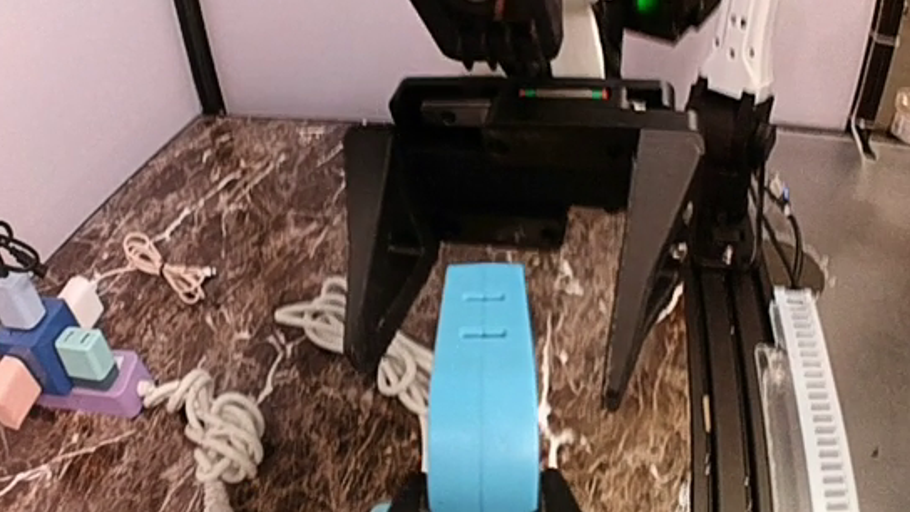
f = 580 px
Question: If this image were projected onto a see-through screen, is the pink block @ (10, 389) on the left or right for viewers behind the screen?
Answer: right

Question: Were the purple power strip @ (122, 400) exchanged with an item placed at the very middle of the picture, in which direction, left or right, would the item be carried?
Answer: left

